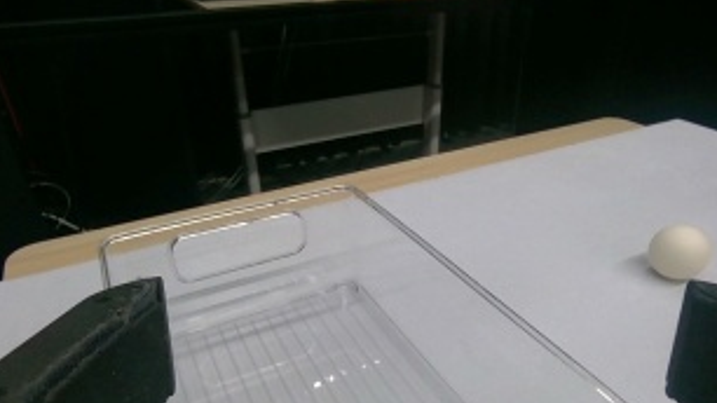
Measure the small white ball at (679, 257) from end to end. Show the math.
Actual span ≈ 3.9 cm
Opposite edges: (679, 226), (679, 279)
Apparent span = 279 - 226 = 53 px
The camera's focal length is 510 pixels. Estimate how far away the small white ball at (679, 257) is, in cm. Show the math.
Distance from the camera = focal length × actual span / apparent span = 510 × 3.9 / 53 = 37.5 cm
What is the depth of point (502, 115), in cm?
256.7
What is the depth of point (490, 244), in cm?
42.9
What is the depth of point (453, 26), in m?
2.154
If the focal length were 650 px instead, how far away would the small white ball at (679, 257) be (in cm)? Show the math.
Distance from the camera = focal length × actual span / apparent span = 650 × 3.9 / 53 = 47.8 cm
